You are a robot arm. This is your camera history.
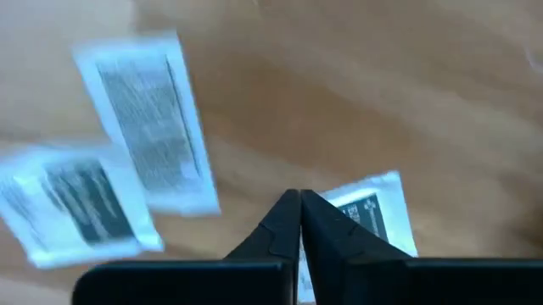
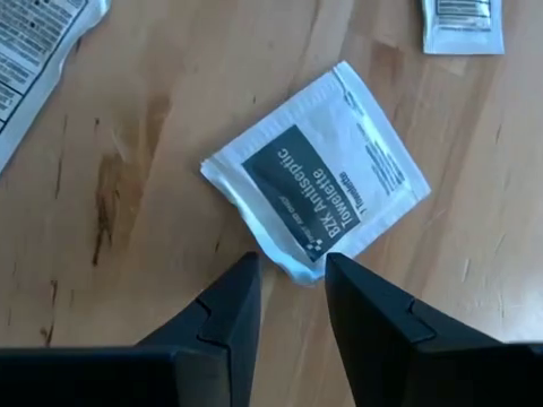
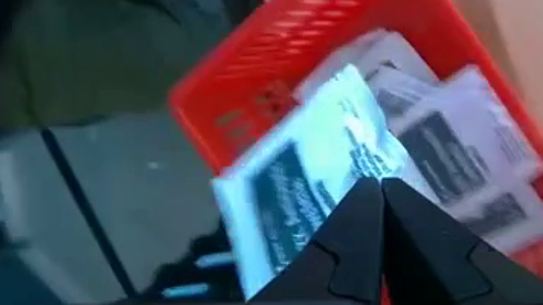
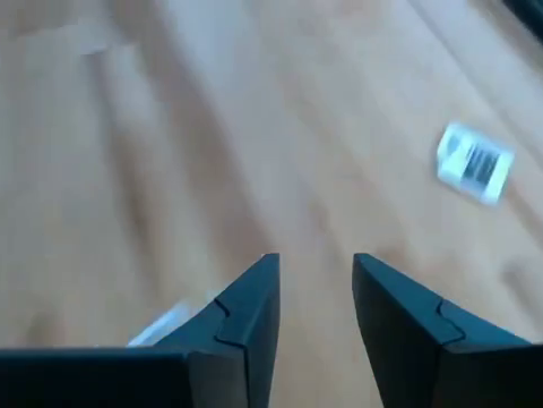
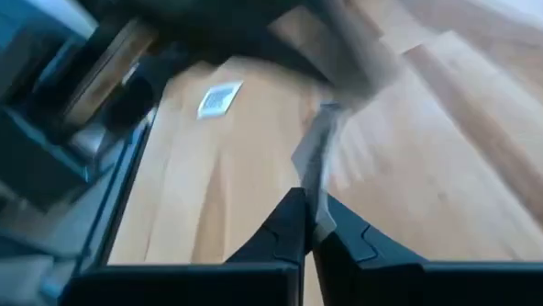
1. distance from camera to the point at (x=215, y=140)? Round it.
0.32 metres
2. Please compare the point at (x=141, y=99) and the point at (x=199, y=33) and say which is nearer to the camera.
the point at (x=199, y=33)
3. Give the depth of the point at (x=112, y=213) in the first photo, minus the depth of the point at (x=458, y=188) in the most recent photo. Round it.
-0.05 metres
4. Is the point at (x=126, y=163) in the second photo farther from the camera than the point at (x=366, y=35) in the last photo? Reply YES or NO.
NO
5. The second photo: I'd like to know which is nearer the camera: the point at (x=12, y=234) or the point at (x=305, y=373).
the point at (x=12, y=234)
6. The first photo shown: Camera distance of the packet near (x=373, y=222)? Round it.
0.12 metres
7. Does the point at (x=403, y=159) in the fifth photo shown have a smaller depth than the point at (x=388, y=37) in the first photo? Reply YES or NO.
NO
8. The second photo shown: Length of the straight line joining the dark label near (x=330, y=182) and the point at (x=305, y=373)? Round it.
0.06 metres
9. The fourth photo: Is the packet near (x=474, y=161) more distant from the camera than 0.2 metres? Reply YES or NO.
YES
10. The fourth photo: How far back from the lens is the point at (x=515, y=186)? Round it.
0.27 metres
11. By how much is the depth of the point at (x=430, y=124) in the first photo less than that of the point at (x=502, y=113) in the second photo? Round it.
0.02 metres
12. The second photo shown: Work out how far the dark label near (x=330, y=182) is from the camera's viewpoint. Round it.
0.10 metres
